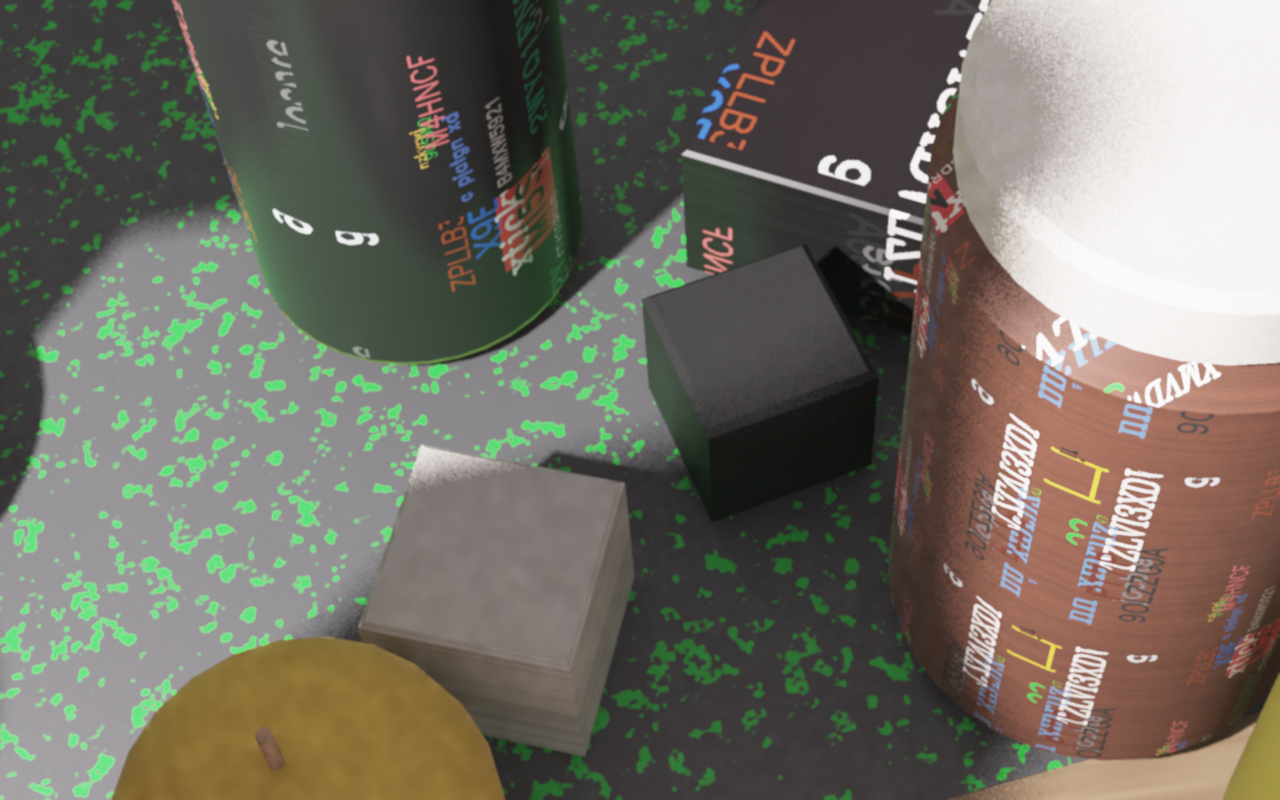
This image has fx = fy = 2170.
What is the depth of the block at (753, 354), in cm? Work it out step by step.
True span: about 4.4 cm
Opposite edges: (723, 271), (802, 489)
Span in pixels = sqrt((802 - 723)^2 + (489 - 271)^2) = 232 px
Distance = focal length * true span / span in pixels = 2170 * 4.4 / 232 = 41.2 cm
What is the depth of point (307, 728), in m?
0.325
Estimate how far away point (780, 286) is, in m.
0.395
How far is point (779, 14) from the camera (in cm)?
42.5
